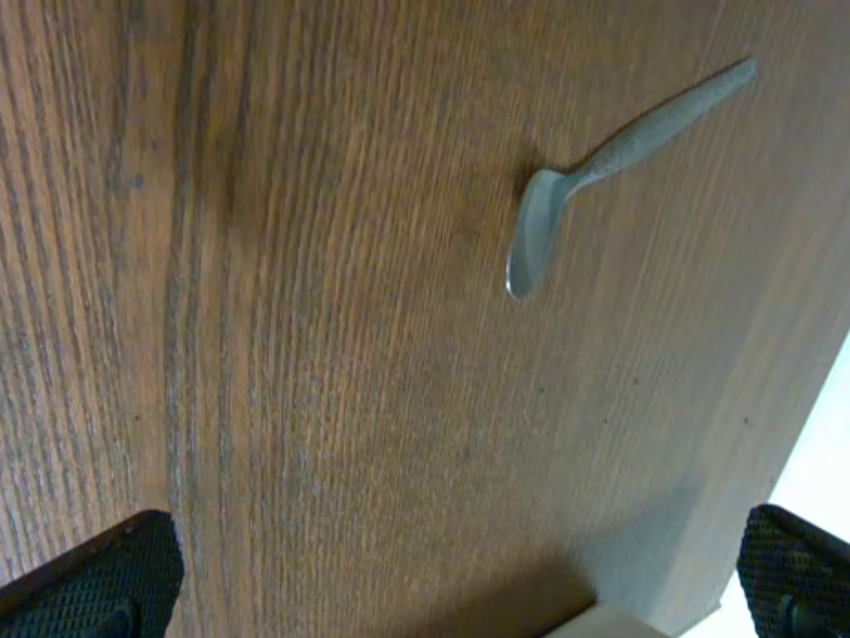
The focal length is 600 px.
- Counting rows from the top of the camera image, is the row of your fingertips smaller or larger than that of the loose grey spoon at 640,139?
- larger
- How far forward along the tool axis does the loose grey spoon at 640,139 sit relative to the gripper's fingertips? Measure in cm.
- approximately 12.2 centimetres
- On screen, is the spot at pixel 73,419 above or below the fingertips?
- above
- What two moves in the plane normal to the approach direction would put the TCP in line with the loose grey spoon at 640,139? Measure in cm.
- right by 5.6 centimetres; up by 4.4 centimetres
